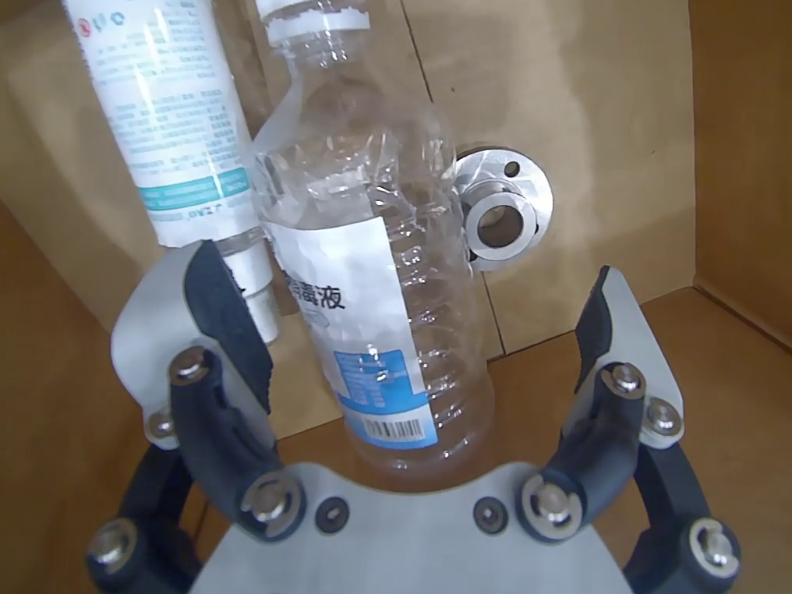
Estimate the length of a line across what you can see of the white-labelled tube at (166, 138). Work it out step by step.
Actual size ≈ 4.3 cm
Edge pixels: (122, 155), (242, 111)
Size in the image = √((242 - 122)² + (155 - 111)²) = 128 px
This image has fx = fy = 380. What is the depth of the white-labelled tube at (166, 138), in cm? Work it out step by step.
Depth = focal length · actual size / size in the image = 380 · 4.3 / 128 = 12.8 cm
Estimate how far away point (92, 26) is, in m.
0.109
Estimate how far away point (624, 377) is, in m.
0.081
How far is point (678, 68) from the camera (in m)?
0.148
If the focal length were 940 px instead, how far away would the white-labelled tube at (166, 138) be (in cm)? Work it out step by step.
Depth = focal length · actual size / size in the image = 940 · 4.3 / 128 = 31.6 cm
